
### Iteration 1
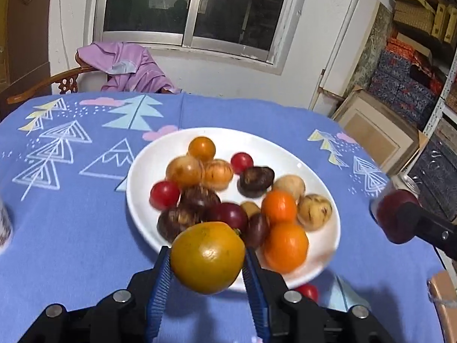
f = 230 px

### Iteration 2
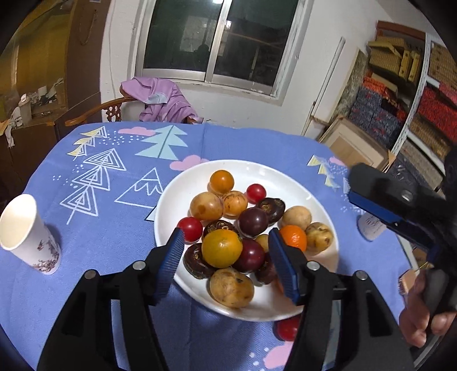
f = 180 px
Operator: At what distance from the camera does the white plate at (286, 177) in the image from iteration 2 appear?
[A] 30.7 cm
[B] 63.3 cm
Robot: [A] 30.7 cm
